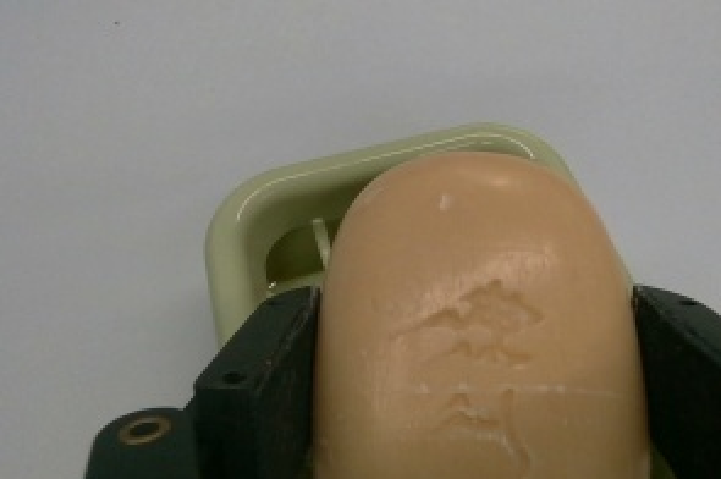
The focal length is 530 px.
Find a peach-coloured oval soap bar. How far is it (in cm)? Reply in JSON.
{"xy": [482, 470], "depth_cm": 7.1}
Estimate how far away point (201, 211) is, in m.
0.15
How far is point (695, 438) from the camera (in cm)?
7.6
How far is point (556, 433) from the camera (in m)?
0.07
